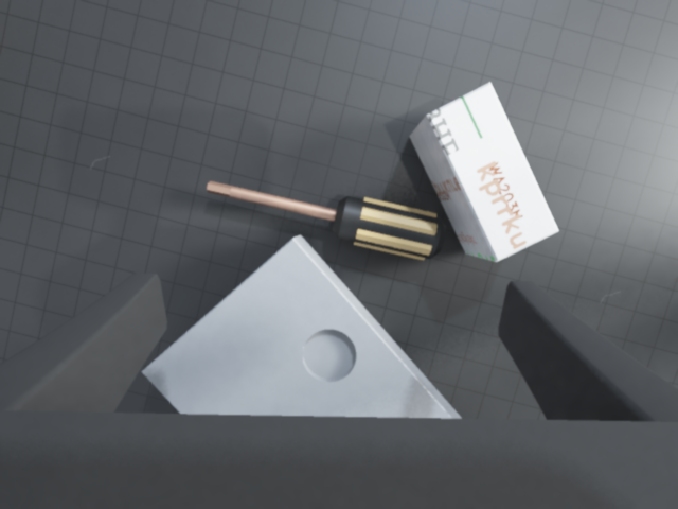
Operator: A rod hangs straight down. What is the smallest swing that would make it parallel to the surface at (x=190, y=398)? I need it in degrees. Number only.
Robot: 90
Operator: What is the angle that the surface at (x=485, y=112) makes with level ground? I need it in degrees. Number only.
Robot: 0
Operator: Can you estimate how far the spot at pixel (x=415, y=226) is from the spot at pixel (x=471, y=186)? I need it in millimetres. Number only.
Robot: 28
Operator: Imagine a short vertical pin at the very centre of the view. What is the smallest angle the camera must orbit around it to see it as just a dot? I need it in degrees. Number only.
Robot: 5
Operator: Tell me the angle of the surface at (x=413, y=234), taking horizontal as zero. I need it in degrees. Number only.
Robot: 8
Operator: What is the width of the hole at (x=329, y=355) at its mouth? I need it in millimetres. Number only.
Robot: 21
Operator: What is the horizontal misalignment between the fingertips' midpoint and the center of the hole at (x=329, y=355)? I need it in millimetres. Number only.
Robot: 29
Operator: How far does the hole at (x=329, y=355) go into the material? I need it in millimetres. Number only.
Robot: 4
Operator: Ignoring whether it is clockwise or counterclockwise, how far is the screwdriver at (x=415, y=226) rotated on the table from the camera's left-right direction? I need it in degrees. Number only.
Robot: 13
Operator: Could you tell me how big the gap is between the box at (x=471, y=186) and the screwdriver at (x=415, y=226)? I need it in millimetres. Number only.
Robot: 5
